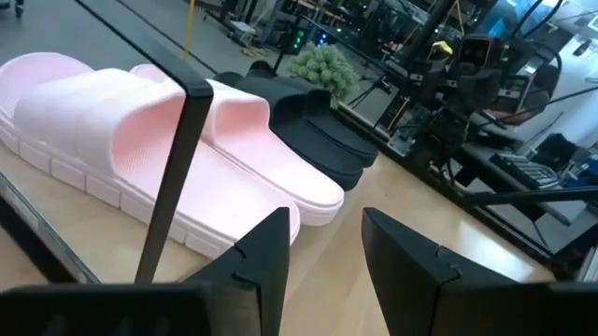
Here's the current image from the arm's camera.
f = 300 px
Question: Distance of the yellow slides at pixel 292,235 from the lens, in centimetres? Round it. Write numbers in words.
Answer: Not in frame.

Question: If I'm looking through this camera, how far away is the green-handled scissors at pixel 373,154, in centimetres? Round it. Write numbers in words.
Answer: Green-handled scissors not found.

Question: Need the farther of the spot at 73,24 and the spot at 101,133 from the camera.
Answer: The spot at 73,24.

